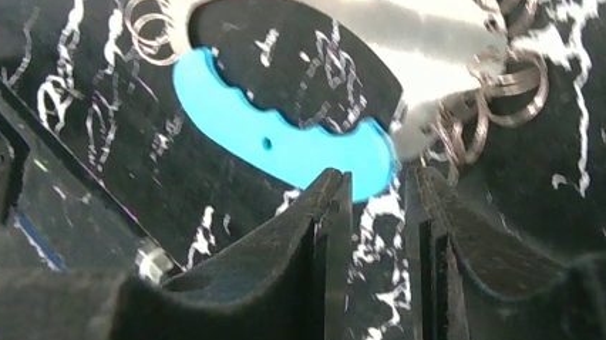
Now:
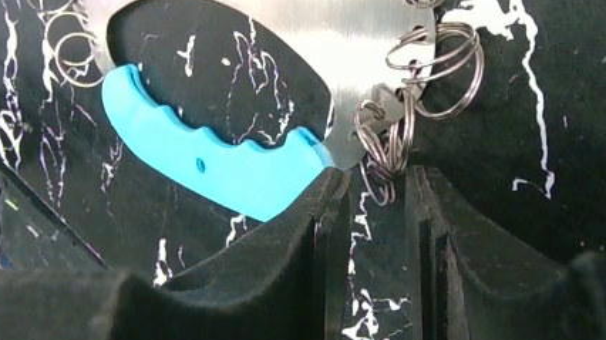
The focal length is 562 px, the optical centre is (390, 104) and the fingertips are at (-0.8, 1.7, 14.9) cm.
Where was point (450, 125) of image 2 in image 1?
[507, 129]
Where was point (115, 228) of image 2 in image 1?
[159, 194]
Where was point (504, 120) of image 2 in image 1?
[553, 129]
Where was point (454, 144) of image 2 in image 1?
[508, 145]
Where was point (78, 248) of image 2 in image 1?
[111, 211]
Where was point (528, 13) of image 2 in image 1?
[585, 50]
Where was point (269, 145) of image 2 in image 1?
[335, 131]
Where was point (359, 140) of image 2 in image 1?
[429, 134]
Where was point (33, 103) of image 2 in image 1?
[89, 72]
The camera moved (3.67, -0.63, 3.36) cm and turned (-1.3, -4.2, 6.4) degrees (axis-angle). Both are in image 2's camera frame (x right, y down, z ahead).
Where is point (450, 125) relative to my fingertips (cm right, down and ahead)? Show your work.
Same point in image 1: (507, 129)
Lens distortion: small
With the camera's turn undone = (507, 129) rotated by (1.3, 4.2, -6.4) degrees = (552, 101)
Shift in x = 552 - 450 = 102 px
Pixels from centre = 552 - 390 = 162 px
Depth = (focal length × move right - pixels from centre × move ahead) / shift = (562 × 3.67 - 162 × 3.36) / 102 = (2062.54 - 544.32) / 102 = 1518.22 / 102 = 14.9 cm
Right of the camera = (x - centre x) × depth / focal length = (450 - 390) × 14.9 / 562 = 1.6 cm
Down from the camera = (y - centre y) × depth / focal length = (125 - 104) × 14.9 / 562 = 0.6 cm
From the fingertips = (right, down, depth) - fingertips = (1.6, 0.6, 14.9) - (-0.8, 1.7, 14.9) = (2.4, -1.1, 0.0) cm
Between the fingers? maybe
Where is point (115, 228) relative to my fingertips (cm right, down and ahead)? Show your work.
Same point in image 1: (159, 194)
Lens distortion: small
With the camera's turn undone = (159, 194) rotated by (1.3, 4.2, -6.4) degrees = (217, 201)
Shift in x = 217 - 115 = 102 px
Pixels from centre = 217 - 390 = -173 px
Depth = (focal length × move right - pixels from centre × move ahead) / shift = (562 × 3.67 - (-173) × 3.36) / 102 = (2062.54 - (-581.28)) / 102 = 2643.82 / 102 = 25.9 cm
Right of the camera = (x - centre x) × depth / focal length = (115 - 390) × 25.9 / 562 = -12.7 cm
Down from the camera = (y - centre y) × depth / focal length = (228 - 104) × 25.9 / 562 = 5.7 cm
From the fingertips = (right, down, depth) - fingertips = (-12.7, 5.7, 25.9) - (-0.8, 1.7, 14.9) = (-11.9, 4.0, 11.0) cm
Between the fingers? no
